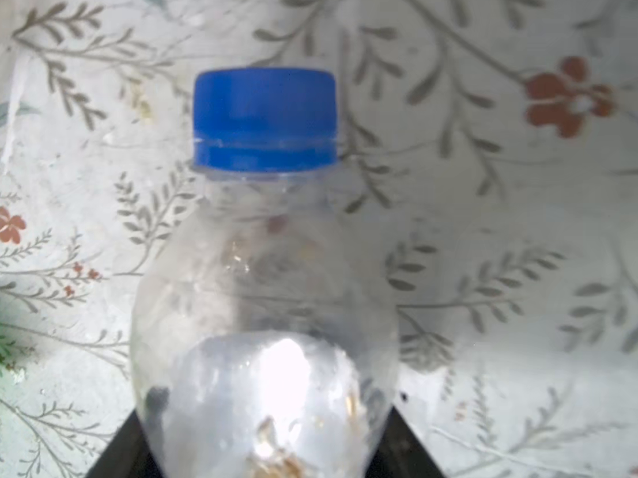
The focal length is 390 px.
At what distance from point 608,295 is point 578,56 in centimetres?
5.9

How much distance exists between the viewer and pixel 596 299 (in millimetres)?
116

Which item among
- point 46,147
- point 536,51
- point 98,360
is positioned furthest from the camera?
point 98,360

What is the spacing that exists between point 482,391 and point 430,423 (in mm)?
19

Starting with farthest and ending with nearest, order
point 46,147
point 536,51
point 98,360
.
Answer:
point 98,360, point 46,147, point 536,51

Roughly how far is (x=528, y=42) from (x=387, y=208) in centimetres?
5.2

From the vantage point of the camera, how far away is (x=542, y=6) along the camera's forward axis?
9.6 centimetres

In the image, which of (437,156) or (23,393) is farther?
(23,393)

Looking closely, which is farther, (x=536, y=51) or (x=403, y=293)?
(x=403, y=293)

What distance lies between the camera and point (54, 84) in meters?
0.112

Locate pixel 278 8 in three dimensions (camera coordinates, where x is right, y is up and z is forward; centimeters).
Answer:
(-1.2, 6.0, 10.0)

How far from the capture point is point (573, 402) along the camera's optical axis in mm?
126

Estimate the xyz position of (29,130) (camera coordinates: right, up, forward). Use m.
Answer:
(-0.100, 0.035, 0.118)

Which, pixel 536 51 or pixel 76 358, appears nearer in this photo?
pixel 536 51

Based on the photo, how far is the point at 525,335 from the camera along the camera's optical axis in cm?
12.1

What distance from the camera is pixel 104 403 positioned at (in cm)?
14.8

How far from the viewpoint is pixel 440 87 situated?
0.339 ft

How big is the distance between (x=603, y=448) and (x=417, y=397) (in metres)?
0.051

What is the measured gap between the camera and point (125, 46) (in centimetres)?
10.7

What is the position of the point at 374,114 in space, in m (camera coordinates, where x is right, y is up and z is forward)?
(0.014, 0.032, 0.107)

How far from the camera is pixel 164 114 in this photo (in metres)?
0.112

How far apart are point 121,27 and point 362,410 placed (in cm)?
11.5

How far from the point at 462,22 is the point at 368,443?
0.092 meters
